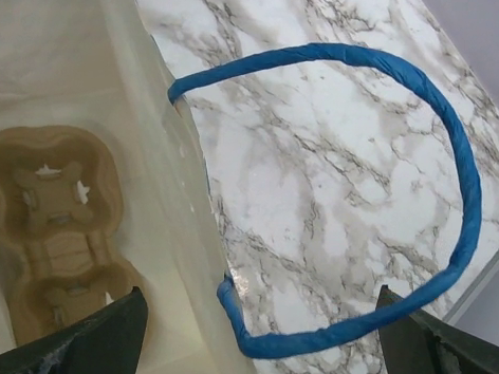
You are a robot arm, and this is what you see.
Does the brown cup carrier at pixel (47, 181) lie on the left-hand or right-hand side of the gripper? I'd say left.
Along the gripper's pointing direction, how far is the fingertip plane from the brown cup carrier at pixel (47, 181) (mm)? 209mm more.
